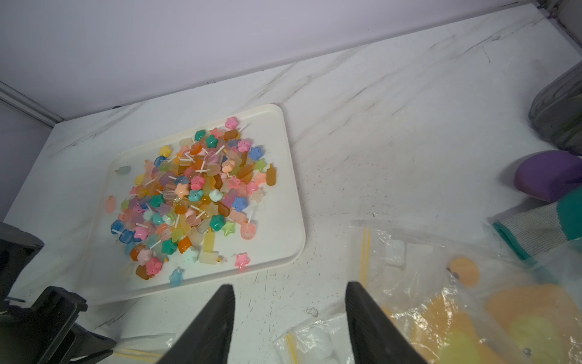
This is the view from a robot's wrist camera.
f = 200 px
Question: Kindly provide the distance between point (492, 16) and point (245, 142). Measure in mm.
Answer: 490

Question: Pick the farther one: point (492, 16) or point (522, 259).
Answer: point (492, 16)

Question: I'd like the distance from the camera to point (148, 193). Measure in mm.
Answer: 357

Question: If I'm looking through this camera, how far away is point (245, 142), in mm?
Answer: 359

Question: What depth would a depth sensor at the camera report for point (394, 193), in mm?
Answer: 283

